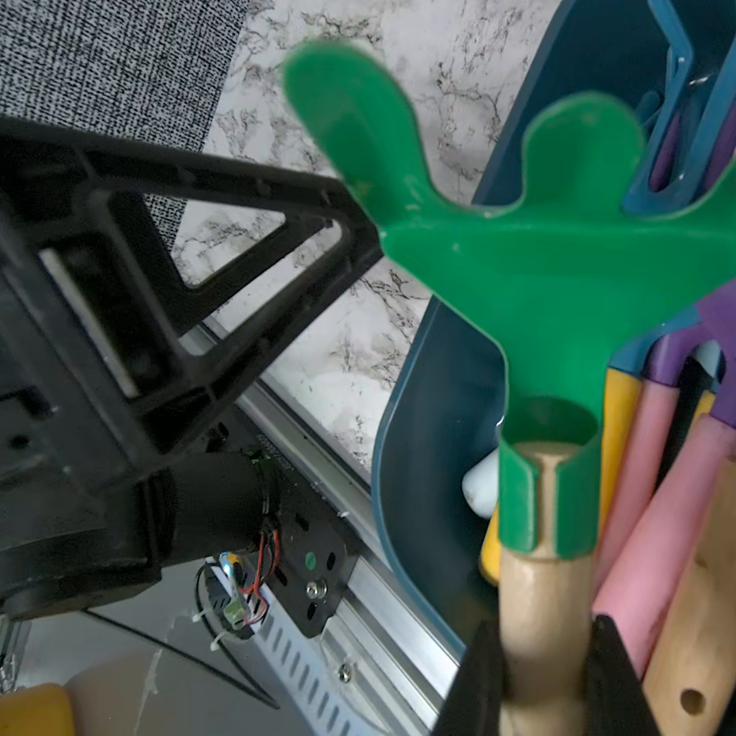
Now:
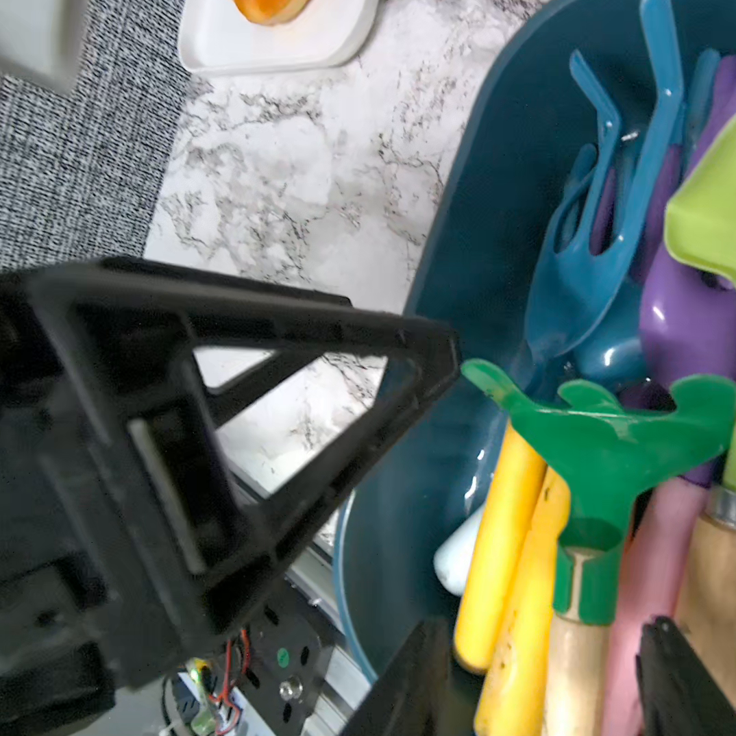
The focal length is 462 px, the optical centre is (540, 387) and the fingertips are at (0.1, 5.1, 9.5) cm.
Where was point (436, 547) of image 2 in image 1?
[465, 470]
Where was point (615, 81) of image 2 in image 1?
[691, 20]
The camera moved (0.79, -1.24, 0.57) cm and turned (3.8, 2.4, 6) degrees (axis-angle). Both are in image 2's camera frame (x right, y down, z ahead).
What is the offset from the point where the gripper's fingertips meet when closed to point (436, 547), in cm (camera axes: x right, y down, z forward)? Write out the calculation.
Match in image 1: (465, 470)
Lens distortion: small, but non-square pixels can throw off triangulation
Depth ≈ 21.0 cm
Right of the camera ≈ -4.7 cm
Down from the camera ≈ 6.8 cm
Offset = (right, down, depth) − fingertips = (-4.7, 6.8, 21.0) − (0.1, 5.1, 9.5) = (-4.8, 1.7, 11.5) cm
If I closed now, would that point be between the fingertips? no
